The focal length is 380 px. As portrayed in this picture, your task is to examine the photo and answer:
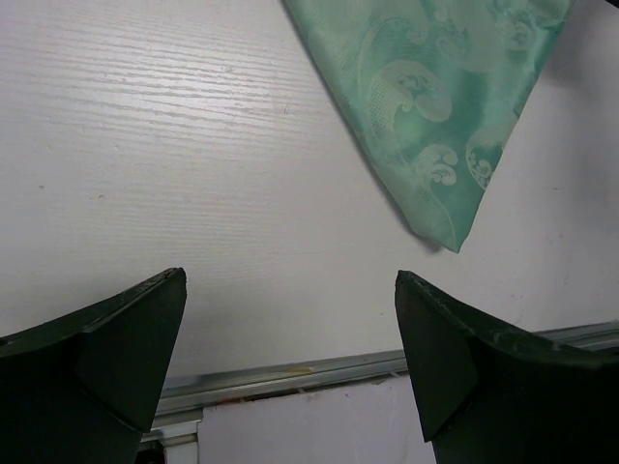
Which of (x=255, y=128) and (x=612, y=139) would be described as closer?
(x=255, y=128)

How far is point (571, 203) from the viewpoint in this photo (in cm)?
40.5

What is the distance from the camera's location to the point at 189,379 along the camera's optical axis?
0.287 metres

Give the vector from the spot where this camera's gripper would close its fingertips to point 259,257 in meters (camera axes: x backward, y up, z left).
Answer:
(-0.143, 0.000, 0.027)

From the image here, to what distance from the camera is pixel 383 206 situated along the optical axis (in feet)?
1.065

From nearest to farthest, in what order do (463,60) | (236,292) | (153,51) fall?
(153,51) < (236,292) < (463,60)

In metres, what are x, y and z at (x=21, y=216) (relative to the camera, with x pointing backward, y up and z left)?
(-0.235, 0.012, 0.176)

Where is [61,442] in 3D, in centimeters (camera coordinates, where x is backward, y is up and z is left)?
(-7.7, -4.2, 4.9)

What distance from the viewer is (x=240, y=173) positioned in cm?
27.9

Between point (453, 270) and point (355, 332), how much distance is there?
0.114m

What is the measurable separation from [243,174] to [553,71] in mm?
327

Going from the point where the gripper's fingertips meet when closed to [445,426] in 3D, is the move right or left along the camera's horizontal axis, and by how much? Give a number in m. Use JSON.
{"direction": "right", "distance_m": 0.042}

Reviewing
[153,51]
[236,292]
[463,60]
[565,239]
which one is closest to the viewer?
[153,51]

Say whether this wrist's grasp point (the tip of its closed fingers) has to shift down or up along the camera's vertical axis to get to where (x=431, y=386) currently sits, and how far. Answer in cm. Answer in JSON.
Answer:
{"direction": "down", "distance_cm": 2.6}

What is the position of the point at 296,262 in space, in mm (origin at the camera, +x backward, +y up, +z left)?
(-304, -21, 5)

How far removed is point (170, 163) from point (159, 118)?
3.1 cm

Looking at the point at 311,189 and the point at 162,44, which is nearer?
the point at 162,44

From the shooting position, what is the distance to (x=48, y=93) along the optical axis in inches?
9.09

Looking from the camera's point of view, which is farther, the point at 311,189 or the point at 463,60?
the point at 463,60

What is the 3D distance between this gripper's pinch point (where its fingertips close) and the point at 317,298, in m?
0.170

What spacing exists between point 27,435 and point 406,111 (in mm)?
306

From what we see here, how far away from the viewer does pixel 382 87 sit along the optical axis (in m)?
0.302

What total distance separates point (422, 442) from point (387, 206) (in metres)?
0.240

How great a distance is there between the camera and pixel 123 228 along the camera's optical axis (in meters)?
0.256

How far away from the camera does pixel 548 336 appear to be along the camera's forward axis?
0.424m

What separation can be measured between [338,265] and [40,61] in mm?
247

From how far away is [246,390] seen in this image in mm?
304
